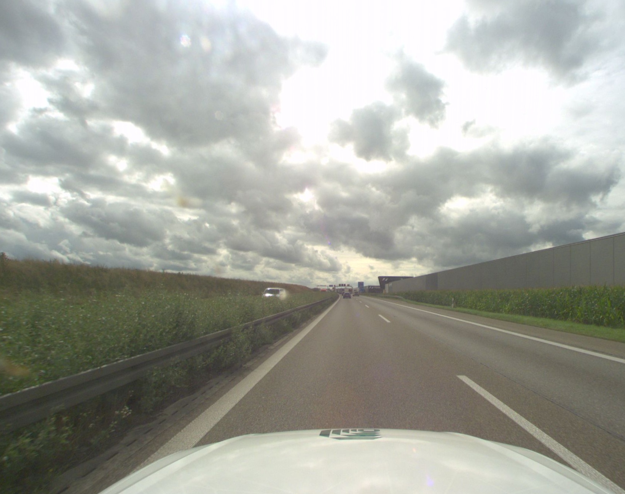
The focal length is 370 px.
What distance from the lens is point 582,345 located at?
368 inches

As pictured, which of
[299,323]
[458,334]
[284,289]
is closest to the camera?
[458,334]

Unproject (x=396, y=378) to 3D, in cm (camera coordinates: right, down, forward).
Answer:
(150, 230, 623)

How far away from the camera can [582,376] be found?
232 inches

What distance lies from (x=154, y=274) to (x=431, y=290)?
44925 mm

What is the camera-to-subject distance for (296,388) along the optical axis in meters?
5.74

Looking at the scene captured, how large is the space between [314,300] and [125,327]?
80.0 feet

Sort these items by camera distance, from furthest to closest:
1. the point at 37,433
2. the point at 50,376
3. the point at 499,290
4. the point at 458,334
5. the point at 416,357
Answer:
the point at 499,290
the point at 458,334
the point at 416,357
the point at 50,376
the point at 37,433

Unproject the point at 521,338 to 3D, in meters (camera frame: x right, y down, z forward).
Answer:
(6.62, 2.83, 10.86)

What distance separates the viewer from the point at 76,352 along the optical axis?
3922 millimetres

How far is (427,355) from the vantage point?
8304 mm

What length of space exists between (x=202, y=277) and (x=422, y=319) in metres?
60.2

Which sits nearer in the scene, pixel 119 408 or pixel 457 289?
pixel 119 408

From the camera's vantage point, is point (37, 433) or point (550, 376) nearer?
point (37, 433)

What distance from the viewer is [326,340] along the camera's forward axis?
11.6 metres

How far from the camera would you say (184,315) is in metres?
6.30

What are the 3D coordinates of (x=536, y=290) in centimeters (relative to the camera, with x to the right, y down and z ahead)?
(1680, 311, 2594)

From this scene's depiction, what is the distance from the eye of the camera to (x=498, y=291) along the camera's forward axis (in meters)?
33.0

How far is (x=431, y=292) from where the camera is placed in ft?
179

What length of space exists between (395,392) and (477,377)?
5.86 feet

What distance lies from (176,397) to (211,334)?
6.14 ft

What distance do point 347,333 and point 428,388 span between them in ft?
26.2

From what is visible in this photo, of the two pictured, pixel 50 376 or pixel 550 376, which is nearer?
pixel 50 376
